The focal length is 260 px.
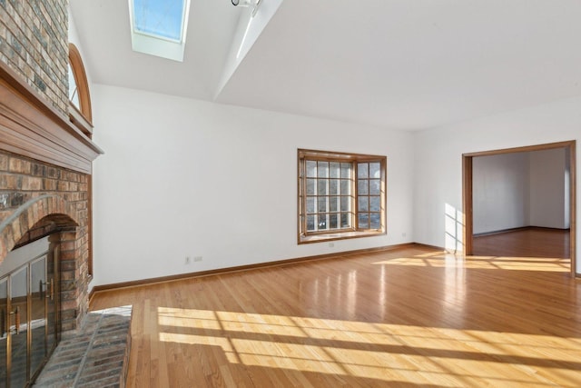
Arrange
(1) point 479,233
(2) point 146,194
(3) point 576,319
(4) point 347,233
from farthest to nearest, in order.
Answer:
(1) point 479,233 > (4) point 347,233 > (2) point 146,194 > (3) point 576,319

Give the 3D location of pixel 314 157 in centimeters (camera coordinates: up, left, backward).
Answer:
(71, -47, -511)

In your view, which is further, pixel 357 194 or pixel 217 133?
pixel 357 194

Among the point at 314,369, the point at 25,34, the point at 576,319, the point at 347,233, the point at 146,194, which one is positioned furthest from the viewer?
the point at 347,233

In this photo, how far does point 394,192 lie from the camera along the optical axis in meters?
5.76

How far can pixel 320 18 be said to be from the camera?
6.75 ft

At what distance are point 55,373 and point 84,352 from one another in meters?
0.21

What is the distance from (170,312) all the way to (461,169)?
5480mm

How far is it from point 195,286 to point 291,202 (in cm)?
202

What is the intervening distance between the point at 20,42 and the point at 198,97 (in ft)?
8.72

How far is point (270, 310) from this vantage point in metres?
2.79

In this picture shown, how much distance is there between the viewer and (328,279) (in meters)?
3.76

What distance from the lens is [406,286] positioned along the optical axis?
3.43 m

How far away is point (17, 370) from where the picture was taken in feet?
4.27

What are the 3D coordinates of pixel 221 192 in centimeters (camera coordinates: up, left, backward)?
(3, 106, -400)

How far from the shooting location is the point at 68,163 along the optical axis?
1.69m

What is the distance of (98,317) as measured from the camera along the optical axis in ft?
6.91

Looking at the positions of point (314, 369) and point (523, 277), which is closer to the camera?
point (314, 369)

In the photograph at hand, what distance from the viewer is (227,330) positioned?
239 cm

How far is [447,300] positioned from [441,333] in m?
0.85

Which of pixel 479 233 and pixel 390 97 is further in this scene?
pixel 479 233

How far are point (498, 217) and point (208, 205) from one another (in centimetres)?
786

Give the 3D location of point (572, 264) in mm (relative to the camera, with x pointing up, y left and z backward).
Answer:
(-1014, -4038, -3756)
